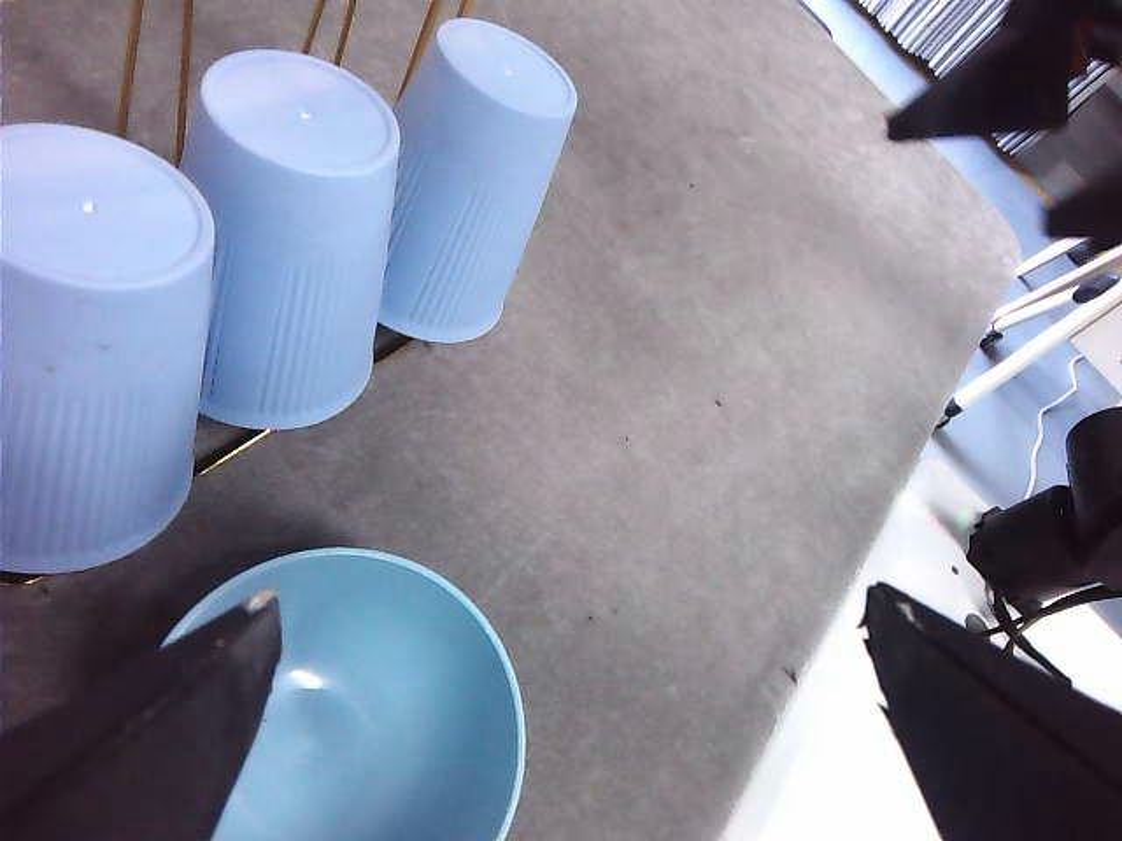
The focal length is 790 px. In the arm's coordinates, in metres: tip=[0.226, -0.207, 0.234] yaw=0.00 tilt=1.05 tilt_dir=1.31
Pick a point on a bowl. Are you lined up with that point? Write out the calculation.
Bowl: pixel (391, 736)
Going straight down, the gripper lands: below the image
Error right in the image ≈ 0.014 m
Error up in the image ≈ 0.033 m
Image right, in the arm's axes = (cos(yaw), sin(yaw)) = (cos(0.00), sin(0.00)) = (1.000, 0.000)
Image up, in the arm's axes = (-sin(yaw), cos(yaw)) = (0.000, 1.000)
Move = error right × image right + error up × image up = 0.014 × (1.000, 0.000) + 0.033 × (0.000, 1.000) = (0.014, 0.033) m
New position = tip + move = (0.226, -0.207) + (0.014, 0.033) = (0.240, -0.174) m
Distance to move = √(0.014² + 0.033²) = 0.036 m
Lined up (within 0.02 m)? 0.036 ≥ 0.02, so no
